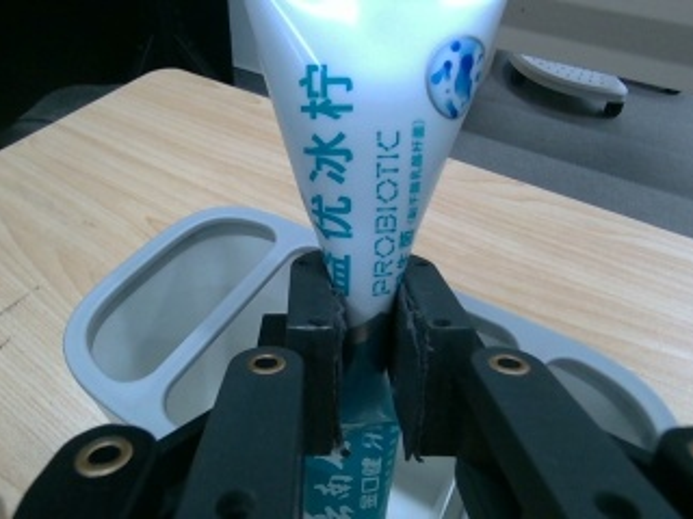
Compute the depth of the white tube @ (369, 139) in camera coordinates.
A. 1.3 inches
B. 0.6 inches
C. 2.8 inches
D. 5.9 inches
C.
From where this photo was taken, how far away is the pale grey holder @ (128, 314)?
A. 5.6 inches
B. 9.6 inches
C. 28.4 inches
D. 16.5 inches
A.
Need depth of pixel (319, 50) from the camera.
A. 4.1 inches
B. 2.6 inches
B.
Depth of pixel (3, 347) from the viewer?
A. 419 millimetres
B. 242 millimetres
B.
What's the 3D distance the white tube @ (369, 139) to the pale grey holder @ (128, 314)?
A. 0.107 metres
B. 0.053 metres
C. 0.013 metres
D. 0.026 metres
A.
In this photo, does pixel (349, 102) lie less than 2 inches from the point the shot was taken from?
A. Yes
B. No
B.
